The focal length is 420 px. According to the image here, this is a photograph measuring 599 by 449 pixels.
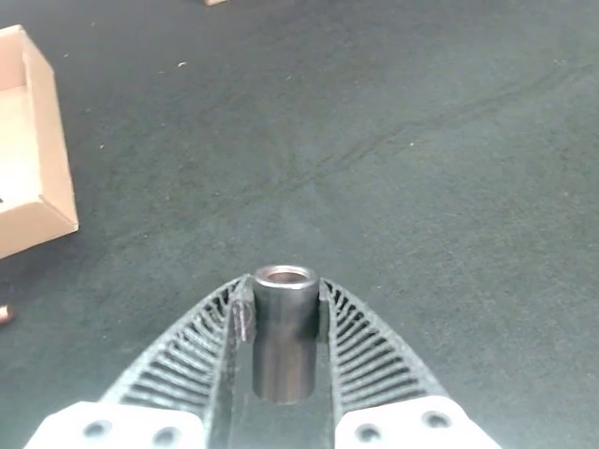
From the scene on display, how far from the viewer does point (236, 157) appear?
293mm

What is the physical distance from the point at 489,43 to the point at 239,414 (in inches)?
11.97

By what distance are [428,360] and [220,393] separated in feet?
0.528

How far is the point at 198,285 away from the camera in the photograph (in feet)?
0.825

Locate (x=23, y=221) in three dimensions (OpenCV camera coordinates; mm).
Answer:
(-162, 2, 255)

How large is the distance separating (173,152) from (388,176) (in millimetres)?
150

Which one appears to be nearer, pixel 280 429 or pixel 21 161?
pixel 280 429

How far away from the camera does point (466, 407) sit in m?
0.207

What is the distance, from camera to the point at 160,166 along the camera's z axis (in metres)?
0.296

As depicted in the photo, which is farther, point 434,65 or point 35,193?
point 434,65

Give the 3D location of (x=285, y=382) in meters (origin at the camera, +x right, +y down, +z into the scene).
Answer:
(-0.003, 0.048, 0.125)

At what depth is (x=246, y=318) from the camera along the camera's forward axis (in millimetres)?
117

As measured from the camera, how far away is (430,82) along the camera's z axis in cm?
30.5

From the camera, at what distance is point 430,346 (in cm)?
22.2

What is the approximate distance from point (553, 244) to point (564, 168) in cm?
5.3

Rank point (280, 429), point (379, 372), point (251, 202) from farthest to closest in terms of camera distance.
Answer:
1. point (251, 202)
2. point (280, 429)
3. point (379, 372)

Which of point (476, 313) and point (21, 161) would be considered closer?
point (476, 313)

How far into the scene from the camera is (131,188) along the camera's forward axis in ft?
0.951

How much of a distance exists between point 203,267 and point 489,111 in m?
0.215

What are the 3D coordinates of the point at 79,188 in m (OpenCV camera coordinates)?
(-0.148, -0.020, 0.294)

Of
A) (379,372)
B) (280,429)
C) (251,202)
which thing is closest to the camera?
(379,372)

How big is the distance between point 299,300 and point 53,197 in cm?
20.6

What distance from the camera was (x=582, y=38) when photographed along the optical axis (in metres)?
0.309
